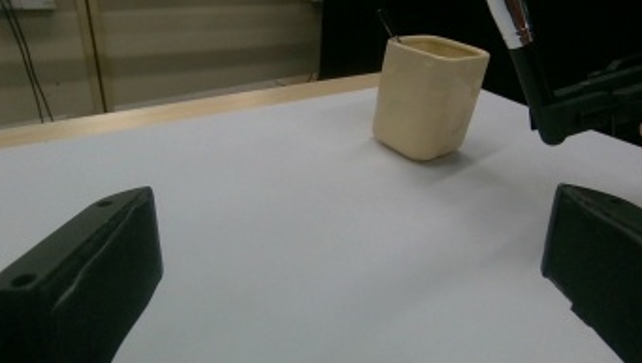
Which of the brush handle near (518,34) and the cup near (430,94) is at the front, depth-wise? Reply in plain English.
Should be the brush handle.

For my depth test, please say which of point (112,126) and point (328,350) is the farther object. Reply in plain English.
point (112,126)

Please estimate how far point (548,181) lies from the cup near (430,94). In cm, please. Reply in plain English.
approx 15.8 centimetres

